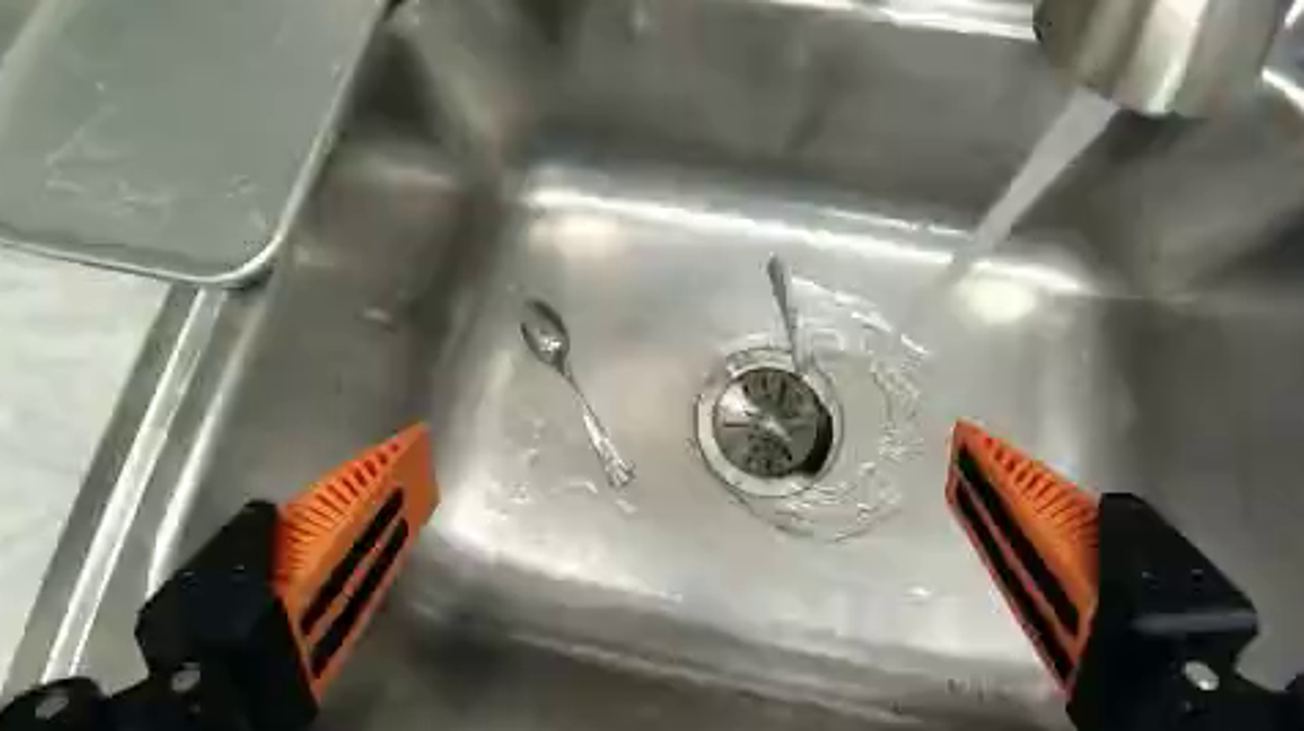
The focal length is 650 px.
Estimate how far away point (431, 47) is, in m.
0.387
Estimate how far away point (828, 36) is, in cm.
37.9
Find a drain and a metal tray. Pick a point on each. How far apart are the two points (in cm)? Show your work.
Drain: at (765, 420), depth ≈ 50.4 cm
Metal tray: at (132, 83), depth ≈ 35.0 cm
Offset across the image ≈ 42.1 cm
Depth offset = 50.4 - 35.0 = 15.4 cm
Distance = sqrt(offset across the image^2 + depth offset^2) = sqrt(42.1^2 + 15.4^2) = 44.8 cm
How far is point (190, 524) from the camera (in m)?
0.289
